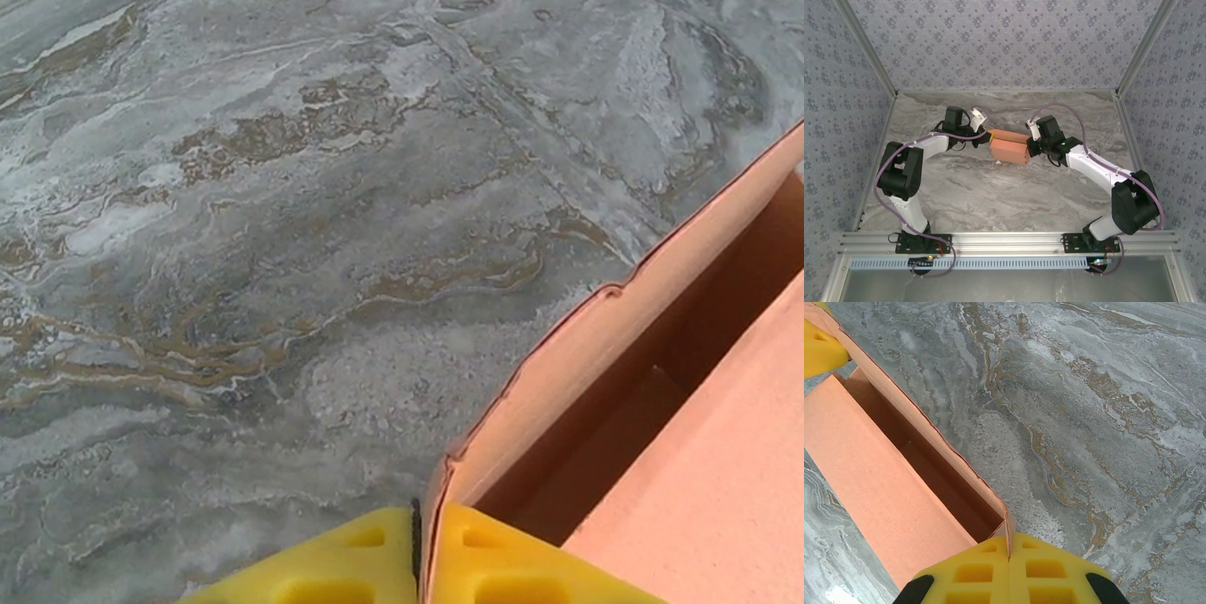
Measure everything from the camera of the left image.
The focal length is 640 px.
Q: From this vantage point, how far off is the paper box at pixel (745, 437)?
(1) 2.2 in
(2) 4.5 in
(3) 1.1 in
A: (2) 4.5 in
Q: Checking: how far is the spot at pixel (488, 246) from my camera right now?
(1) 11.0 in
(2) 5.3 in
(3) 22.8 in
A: (1) 11.0 in
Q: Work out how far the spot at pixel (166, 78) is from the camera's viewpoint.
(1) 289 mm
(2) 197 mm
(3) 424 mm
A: (1) 289 mm
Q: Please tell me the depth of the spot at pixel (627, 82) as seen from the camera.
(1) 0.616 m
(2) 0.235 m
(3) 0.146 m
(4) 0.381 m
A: (4) 0.381 m
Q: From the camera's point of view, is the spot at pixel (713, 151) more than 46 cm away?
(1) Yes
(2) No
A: (2) No
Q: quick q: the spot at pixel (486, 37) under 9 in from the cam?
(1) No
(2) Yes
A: (1) No
